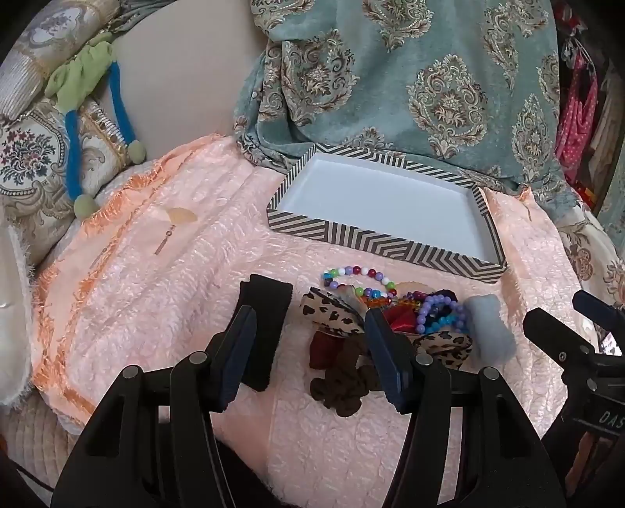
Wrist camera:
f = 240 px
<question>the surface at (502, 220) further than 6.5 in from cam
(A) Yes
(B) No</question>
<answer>A</answer>
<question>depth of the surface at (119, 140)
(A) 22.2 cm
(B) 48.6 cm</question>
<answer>B</answer>
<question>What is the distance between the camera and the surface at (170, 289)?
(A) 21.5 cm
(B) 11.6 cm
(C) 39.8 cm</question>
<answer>A</answer>
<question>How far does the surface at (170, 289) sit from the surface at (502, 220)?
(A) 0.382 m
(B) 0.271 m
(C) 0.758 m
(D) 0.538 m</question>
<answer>D</answer>
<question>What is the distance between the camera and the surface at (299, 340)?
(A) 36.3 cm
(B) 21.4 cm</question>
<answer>B</answer>
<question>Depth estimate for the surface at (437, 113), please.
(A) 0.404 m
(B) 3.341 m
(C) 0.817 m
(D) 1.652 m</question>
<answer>A</answer>
